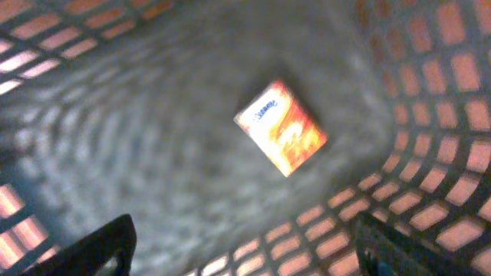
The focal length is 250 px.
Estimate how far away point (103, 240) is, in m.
0.075
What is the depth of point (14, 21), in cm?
14.6
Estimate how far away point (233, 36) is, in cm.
22.9
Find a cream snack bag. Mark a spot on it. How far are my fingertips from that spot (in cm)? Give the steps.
Where the fingertips would meet: at (243, 226), depth ≈ 9.5 cm
Cream snack bag: at (275, 121), depth ≈ 22.5 cm
Ahead = object depth - fingertip depth = 22.5 - 9.5 = 13.0 cm
Right of the fingertips ≈ 2.7 cm
Down from the fingertips ≈ -4.9 cm
Total distance = √(ahead² + right² + down²) = √(13.0² + 2.7² + (-4.9)²) = 14.2 cm
